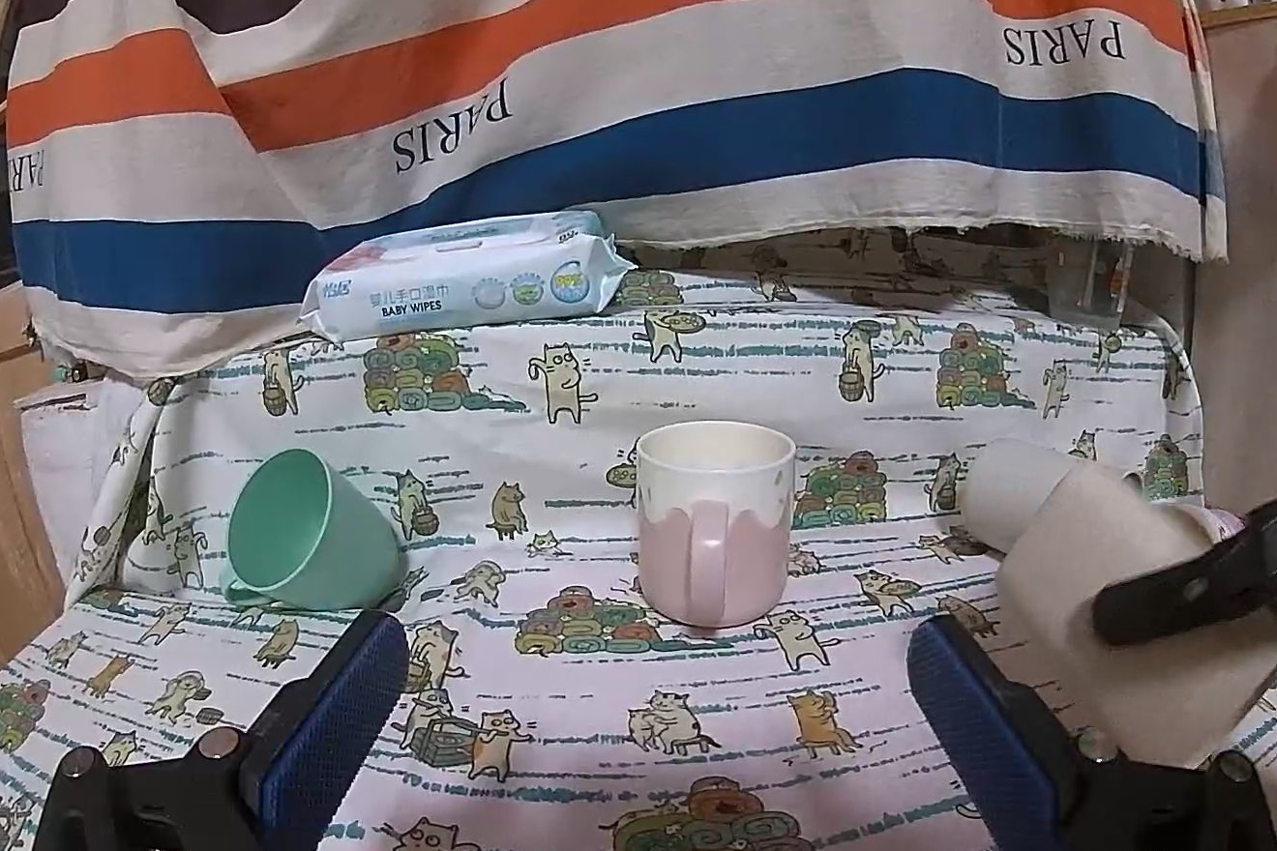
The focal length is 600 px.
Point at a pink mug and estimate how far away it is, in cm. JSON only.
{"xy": [713, 484], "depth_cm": 27.1}
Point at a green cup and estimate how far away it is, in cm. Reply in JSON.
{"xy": [282, 533], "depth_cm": 32.1}
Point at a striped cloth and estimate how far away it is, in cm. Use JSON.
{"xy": [310, 26], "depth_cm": 29.1}
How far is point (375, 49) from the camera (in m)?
0.33
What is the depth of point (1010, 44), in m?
0.34
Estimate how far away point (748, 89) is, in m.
0.36
